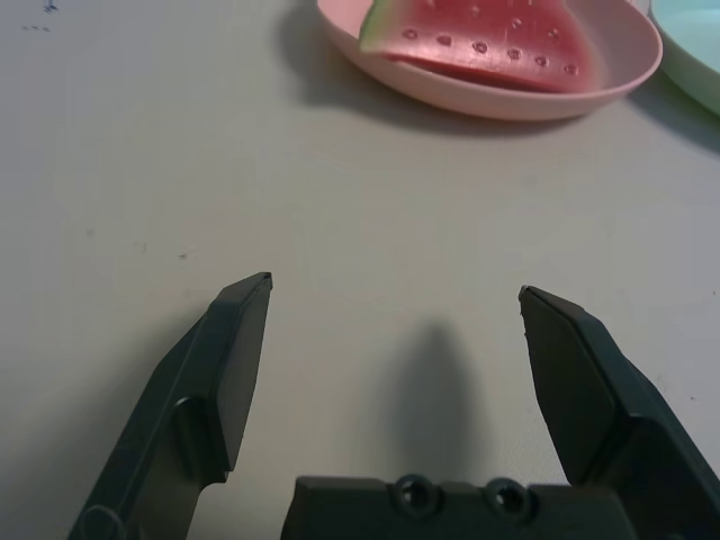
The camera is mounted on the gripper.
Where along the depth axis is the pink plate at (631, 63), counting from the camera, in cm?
22.4 cm.
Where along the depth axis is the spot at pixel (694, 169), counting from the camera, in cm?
19.6 cm.
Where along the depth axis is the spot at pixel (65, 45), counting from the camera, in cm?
24.1 cm.
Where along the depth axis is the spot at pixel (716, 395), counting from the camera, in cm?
13.2 cm.
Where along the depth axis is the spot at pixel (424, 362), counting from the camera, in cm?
13.7 cm.
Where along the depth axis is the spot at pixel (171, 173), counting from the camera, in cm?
18.2 cm.
